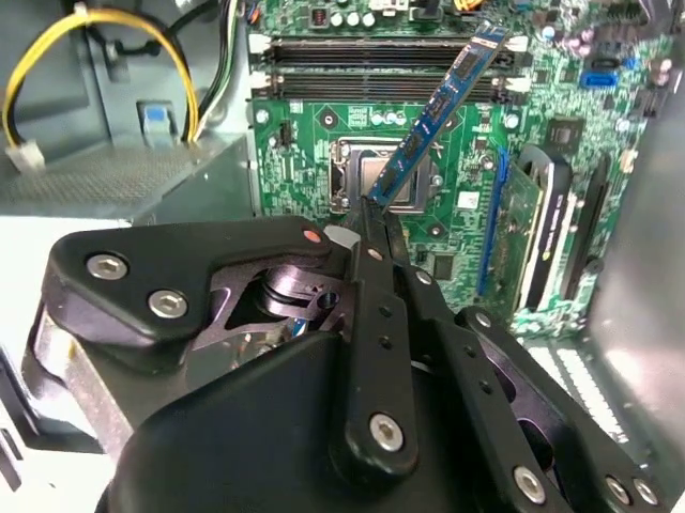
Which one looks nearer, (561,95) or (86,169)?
(86,169)

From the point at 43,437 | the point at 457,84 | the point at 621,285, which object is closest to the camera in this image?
the point at 457,84

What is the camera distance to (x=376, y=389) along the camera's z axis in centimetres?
7.2

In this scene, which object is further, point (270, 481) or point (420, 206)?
point (420, 206)

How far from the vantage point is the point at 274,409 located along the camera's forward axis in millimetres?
68

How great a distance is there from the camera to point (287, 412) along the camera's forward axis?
69 millimetres

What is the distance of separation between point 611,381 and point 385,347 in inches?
10.86

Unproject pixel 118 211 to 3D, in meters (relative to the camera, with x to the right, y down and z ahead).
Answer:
(-0.088, -0.017, 0.167)

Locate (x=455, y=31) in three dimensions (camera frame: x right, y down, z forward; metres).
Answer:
(0.066, -0.127, 0.241)

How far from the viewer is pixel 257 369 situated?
0.243ft

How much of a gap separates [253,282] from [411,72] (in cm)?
19.3

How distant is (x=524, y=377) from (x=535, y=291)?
146mm

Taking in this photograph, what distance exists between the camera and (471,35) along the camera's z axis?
240 mm

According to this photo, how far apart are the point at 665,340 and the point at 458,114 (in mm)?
178

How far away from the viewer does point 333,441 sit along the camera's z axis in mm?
65

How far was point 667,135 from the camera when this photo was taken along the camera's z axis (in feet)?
0.79

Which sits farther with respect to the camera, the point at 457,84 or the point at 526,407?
the point at 457,84

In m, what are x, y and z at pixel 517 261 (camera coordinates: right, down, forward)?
(0.099, 0.005, 0.237)

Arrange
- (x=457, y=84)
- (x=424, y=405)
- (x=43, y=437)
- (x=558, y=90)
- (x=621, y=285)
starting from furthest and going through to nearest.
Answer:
1. (x=621, y=285)
2. (x=558, y=90)
3. (x=43, y=437)
4. (x=457, y=84)
5. (x=424, y=405)

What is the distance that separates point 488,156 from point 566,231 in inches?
2.81

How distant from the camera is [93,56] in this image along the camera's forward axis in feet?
0.91

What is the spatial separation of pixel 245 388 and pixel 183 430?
0.50 inches

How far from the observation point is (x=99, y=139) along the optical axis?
28.8 centimetres
